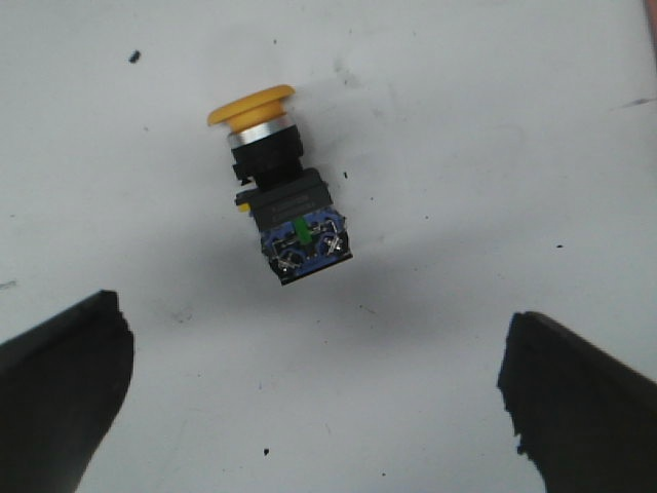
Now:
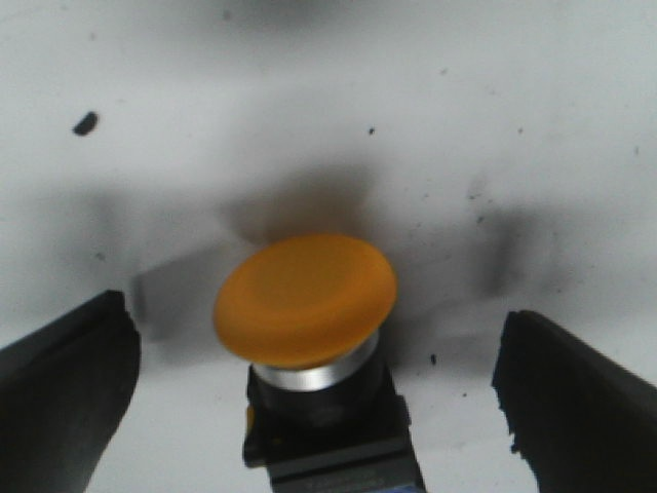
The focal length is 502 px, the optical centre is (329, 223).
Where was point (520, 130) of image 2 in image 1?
[350, 31]
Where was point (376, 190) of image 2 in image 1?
[285, 73]
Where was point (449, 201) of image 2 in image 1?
[325, 74]
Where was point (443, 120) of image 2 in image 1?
[310, 31]
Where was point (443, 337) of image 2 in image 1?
[347, 159]
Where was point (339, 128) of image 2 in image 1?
[259, 42]
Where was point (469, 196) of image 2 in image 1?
[335, 70]
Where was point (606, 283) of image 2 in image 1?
[428, 111]
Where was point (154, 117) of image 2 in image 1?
[168, 50]
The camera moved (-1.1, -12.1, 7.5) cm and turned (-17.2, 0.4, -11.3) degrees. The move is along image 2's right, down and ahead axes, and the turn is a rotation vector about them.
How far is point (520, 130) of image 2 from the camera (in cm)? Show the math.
Match in image 1: (350, 31)
Lens distortion: small
Corrected for the turn = (350, 31) rotated by (17.2, -0.4, 11.3) degrees = (411, -160)
Disparity in y = -160 - 130 = -290 px
Pixels from centre = -160 - 223 = -383 px
Depth = (focal length * move down - pixels from centre * move ahead) / disparity = (502 * (-12.1) - (-383) * 7.5) / (-290) = (-6074.2 - (-2872.5)) / (-290) = -3201.7 / (-290) = 11.0 cm
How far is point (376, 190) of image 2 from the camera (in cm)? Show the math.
Match in image 1: (285, 73)
Lens distortion: small
Corrected for the turn = (285, 73) rotated by (17.2, -0.4, 11.3) degrees = (326, -120)
Disparity in y = -120 - 190 = -310 px
Pixels from centre = -120 - 223 = -343 px
Depth = (focal length * move down - pixels from centre * move ahead) / disparity = (502 * (-12.1) - (-343) * 7.5) / (-310) = (-6074.2 - (-2572.5)) / (-310) = -3501.7 / (-310) = 11.3 cm
